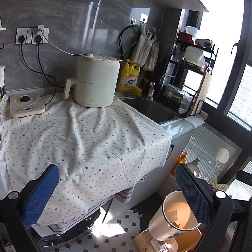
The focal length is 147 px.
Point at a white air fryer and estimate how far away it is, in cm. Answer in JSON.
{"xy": [95, 81], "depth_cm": 66.3}
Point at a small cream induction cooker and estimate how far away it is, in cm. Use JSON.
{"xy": [26, 107], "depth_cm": 57.2}
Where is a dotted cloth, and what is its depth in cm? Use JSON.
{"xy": [81, 138], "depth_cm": 52.5}
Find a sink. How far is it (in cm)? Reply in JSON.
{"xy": [150, 109], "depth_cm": 106.2}
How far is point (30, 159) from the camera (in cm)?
37.7
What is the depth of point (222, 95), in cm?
83.4
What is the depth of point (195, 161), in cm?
103.1
